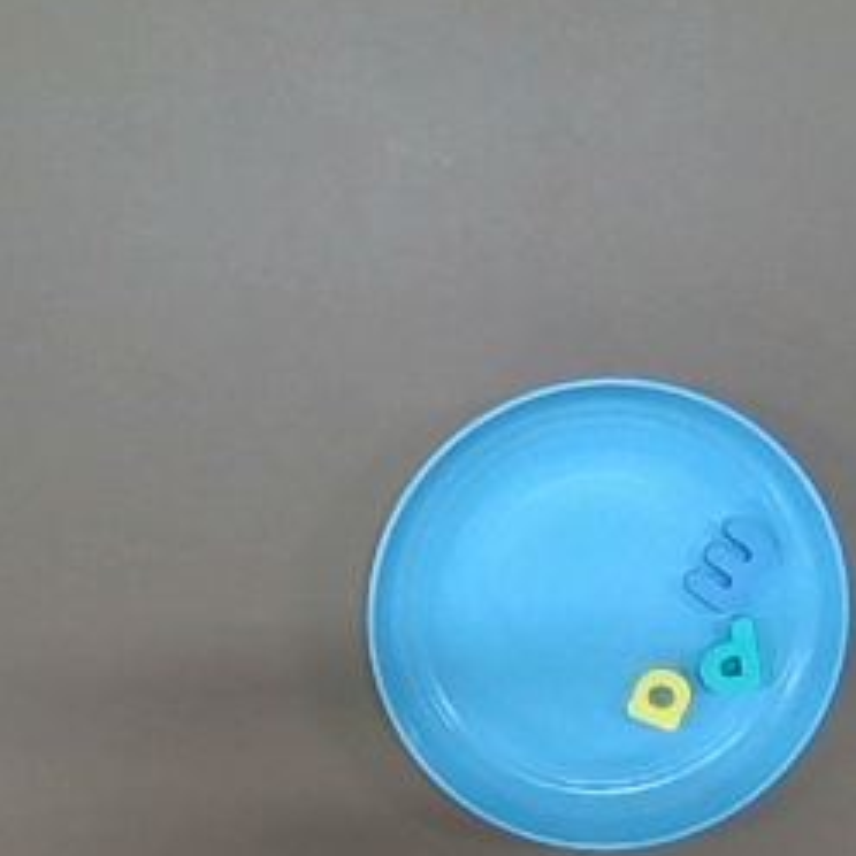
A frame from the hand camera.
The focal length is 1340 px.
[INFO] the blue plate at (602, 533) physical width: 197 millimetres
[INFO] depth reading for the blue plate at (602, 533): 560 millimetres
